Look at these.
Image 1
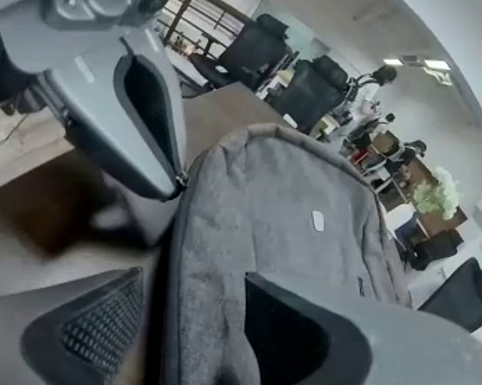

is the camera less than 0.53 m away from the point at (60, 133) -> No
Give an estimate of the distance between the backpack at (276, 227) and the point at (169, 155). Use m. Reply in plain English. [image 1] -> The distance from the backpack at (276, 227) to the point at (169, 155) is 0.123 m.
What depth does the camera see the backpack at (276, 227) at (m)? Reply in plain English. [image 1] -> The distance from the camera to the backpack at (276, 227) is 0.204 m.
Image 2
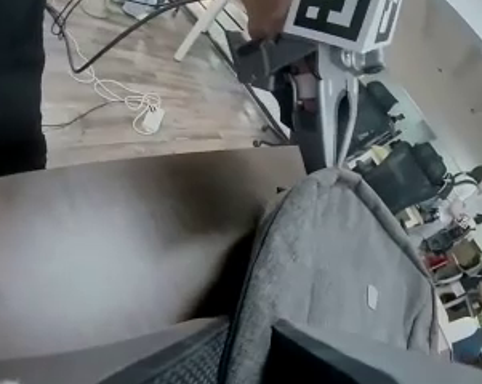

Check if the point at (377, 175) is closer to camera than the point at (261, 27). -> No
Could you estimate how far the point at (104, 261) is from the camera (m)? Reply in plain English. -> The distance from the camera to the point at (104, 261) is 0.148 m.
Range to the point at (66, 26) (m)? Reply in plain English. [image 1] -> The point at (66, 26) lies at roughly 0.060 m from the camera.
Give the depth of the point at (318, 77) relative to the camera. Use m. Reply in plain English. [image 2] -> The point at (318, 77) has a depth from the camera of 0.174 m.
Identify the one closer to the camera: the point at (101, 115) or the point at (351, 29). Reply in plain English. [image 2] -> Out of the point at (101, 115) and the point at (351, 29), closest to the camera is the point at (351, 29).
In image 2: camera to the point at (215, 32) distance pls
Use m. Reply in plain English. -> From the look of it, the point at (215, 32) is 2.697 m from the camera.
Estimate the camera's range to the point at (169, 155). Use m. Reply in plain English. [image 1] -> The camera sees the point at (169, 155) at a depth of 0.135 m.
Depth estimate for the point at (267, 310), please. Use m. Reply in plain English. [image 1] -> The point at (267, 310) is at a depth of 0.069 m.
